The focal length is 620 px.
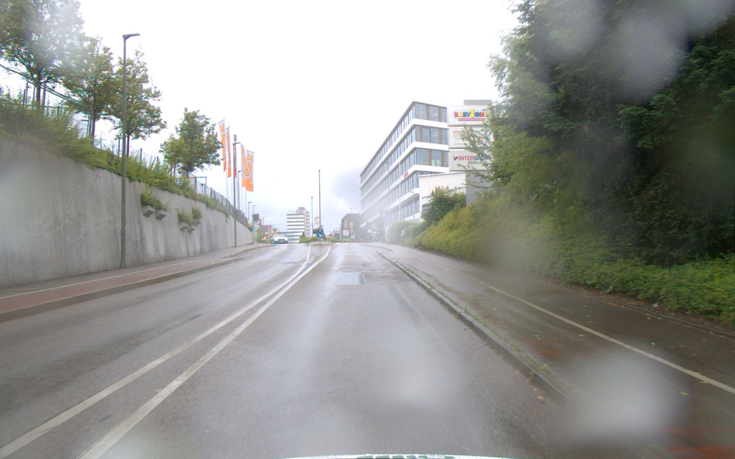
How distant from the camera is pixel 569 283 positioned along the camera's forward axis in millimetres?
13538

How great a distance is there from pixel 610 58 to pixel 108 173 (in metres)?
18.1

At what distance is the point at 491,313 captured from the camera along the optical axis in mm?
10081

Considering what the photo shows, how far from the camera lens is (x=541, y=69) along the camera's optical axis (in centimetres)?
1175

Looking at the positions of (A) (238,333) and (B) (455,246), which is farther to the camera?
(B) (455,246)

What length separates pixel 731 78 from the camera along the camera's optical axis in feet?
32.1

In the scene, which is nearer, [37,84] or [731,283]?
[731,283]

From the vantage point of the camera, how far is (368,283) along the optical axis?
56.4 feet

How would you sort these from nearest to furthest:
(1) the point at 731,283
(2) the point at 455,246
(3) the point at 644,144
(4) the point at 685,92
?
1. (1) the point at 731,283
2. (4) the point at 685,92
3. (3) the point at 644,144
4. (2) the point at 455,246

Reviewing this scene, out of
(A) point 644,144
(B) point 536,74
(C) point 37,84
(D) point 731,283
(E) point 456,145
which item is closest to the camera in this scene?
(D) point 731,283

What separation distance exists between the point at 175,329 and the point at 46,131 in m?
11.4

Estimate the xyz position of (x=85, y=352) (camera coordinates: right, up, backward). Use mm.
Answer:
(-3909, -1641, -8380)

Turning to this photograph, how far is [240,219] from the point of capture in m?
59.6

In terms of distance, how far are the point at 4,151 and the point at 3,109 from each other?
3099mm

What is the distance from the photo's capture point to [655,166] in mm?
11405

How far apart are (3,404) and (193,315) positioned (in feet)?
18.7

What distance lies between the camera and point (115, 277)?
19903 mm

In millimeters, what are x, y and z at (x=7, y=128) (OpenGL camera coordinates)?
(-10303, 2612, -17410)

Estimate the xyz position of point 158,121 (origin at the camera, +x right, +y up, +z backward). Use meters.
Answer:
(-10.41, 4.83, -29.87)

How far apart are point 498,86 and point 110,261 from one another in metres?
14.0

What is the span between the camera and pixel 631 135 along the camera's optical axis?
1052cm

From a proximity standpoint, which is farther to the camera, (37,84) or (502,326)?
(37,84)

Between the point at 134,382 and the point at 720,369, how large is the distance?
584 centimetres
